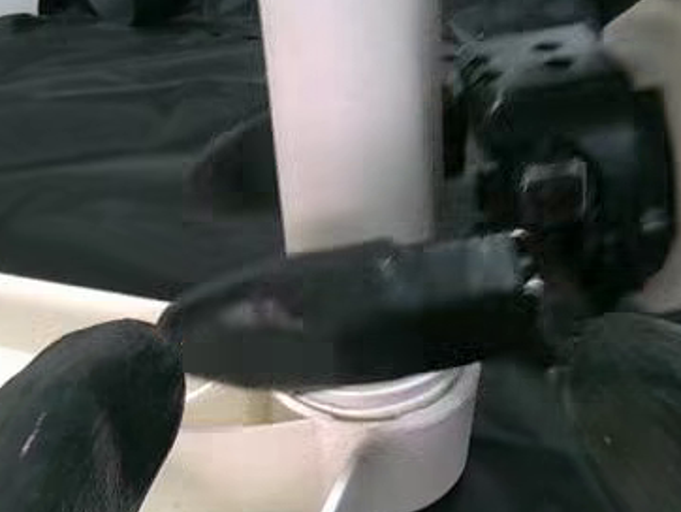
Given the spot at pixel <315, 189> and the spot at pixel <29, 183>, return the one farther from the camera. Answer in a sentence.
Comparing how far the spot at pixel <315, 189> and the spot at pixel <29, 183> are from the camera, the farther is the spot at pixel <29, 183>.

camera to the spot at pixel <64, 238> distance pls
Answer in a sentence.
From where the picture was taken, the spot at pixel <64, 238> is about 30.8cm away.

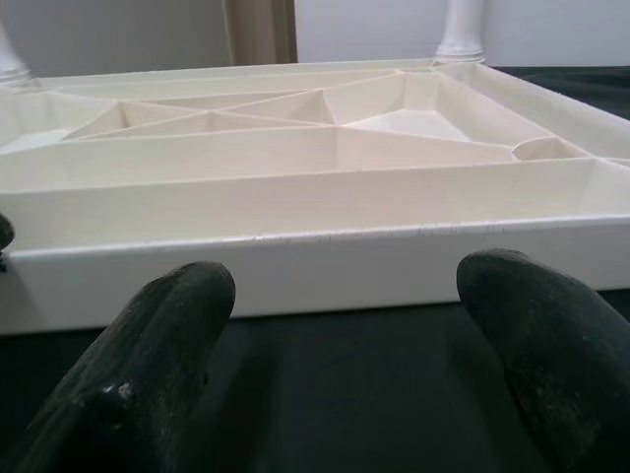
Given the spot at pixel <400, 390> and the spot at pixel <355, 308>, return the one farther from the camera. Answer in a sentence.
Comparing how far the spot at pixel <400, 390> and the spot at pixel <355, 308> are from the camera, the farther is the spot at pixel <355, 308>.

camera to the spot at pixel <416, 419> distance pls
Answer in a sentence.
From where the picture was taken, the spot at pixel <416, 419> is about 11.2cm away.

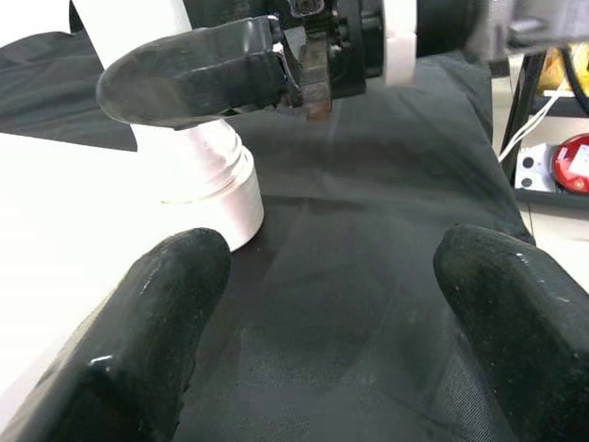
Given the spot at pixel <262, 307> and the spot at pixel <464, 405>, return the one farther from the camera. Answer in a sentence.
Comparing how far the spot at pixel <262, 307> and the spot at pixel <464, 405> are from the camera, the farther is the spot at pixel <262, 307>.

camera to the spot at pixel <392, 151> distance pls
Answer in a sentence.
From where the picture was taken, the spot at pixel <392, 151> is about 23.0cm away.

